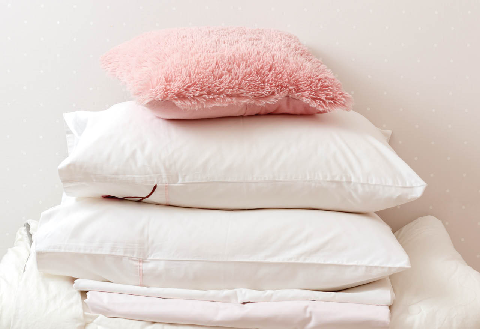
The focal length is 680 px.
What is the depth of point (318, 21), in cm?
154.3
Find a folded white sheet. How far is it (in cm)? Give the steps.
Pixel: (241, 294)
Opposite edges: (73, 287), (392, 296)
Apparent span = √((392 − 73)² + (296 − 287)²) = 319 px
Physical span ≈ 56.6 cm
Distance from the camera = focal length × physical span ÷ apparent span = 680 × 56.6 ÷ 319 = 120.7 cm
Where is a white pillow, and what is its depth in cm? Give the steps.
Pixel: (214, 246)
Opposite edges: (36, 238), (404, 252)
Apparent span = √((404 − 36)² + (252 − 238)²) = 368 px
Physical span ≈ 65.8 cm
Distance from the camera = focal length × physical span ÷ apparent span = 680 × 65.8 ÷ 368 = 121.6 cm
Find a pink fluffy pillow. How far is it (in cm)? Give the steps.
Pixel: (224, 73)
Opposite edges: (101, 63), (341, 85)
Apparent span = √((341 − 101)² + (85 − 63)²) = 241 px
Physical span ≈ 43.3 cm
Distance from the camera = focal length × physical span ÷ apparent span = 680 × 43.3 ÷ 241 = 122.2 cm
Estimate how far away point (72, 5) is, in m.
1.545
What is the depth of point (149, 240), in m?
1.222
